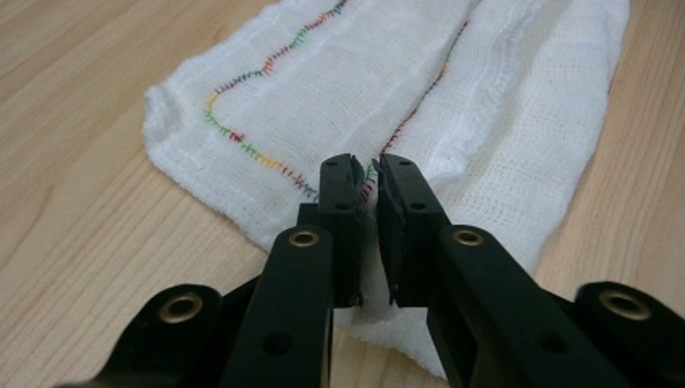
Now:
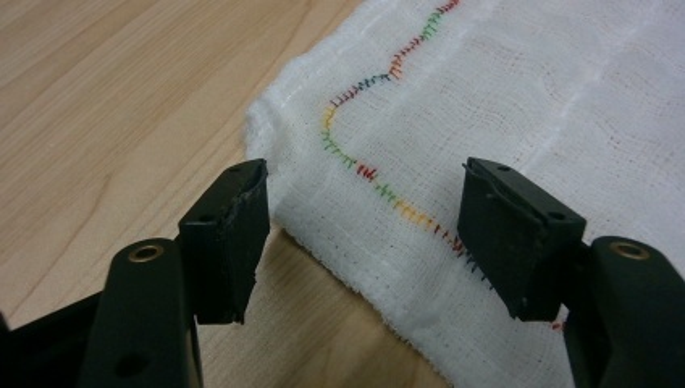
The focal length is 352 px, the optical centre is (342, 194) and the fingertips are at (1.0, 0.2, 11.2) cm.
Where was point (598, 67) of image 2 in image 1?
[417, 64]
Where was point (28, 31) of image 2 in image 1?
out of view
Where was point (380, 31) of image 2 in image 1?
[260, 41]
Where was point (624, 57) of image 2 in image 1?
[435, 58]
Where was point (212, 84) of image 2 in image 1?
[136, 105]
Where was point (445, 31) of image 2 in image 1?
[308, 42]
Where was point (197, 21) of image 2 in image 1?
[119, 55]
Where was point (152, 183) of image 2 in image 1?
[91, 189]
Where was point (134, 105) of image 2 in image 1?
[69, 129]
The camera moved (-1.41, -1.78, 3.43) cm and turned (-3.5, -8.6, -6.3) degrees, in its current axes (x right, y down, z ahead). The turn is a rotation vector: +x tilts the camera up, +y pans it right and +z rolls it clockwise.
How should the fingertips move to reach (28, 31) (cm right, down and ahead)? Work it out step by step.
Match in image 1: out of view, so can't triangulate
Depth by eye ~ 15.6 cm
Right of the camera ~ -14.1 cm
Down from the camera ~ -7.3 cm
From the fingertips = (right, down, depth) - fingertips = (-14.1, -7.3, 15.6) - (1.0, 0.2, 11.2) = (-15.1, -7.5, 4.4) cm
Is that point where the fingertips would close? no
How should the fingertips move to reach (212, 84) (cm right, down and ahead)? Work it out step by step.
Match in image 1: (136, 105)
Lens distortion: small, but the point shifts too little to triangulate reliably
Depth by eye ~ 13.6 cm
Right of the camera = (x - centre x) * depth / focal length = (212 - 342) * 13.6 / 352 = -5.0 cm
Down from the camera = (y - centre y) * depth / focal length = (84 - 194) * 13.6 / 352 = -4.2 cm
From the fingertips = (right, down, depth) - fingertips = (-5.0, -4.2, 13.6) - (1.0, 0.2, 11.2) = (-6.0, -4.4, 2.4) cm
Is that point where the fingertips would close? no
